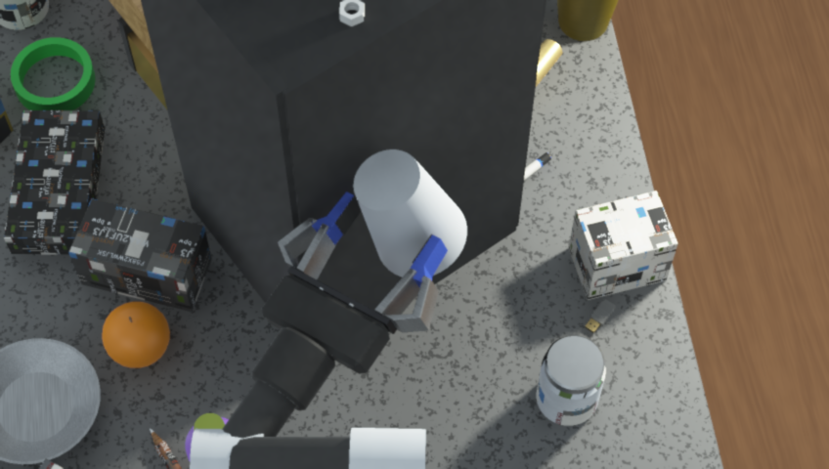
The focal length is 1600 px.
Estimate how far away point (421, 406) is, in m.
1.70
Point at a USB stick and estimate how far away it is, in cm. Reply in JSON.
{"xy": [600, 316], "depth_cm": 174.3}
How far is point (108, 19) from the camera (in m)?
1.94
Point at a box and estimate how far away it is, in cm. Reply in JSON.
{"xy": [622, 245], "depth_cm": 169.6}
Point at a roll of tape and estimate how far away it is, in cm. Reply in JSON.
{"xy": [44, 52], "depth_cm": 190.5}
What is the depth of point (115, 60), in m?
1.91
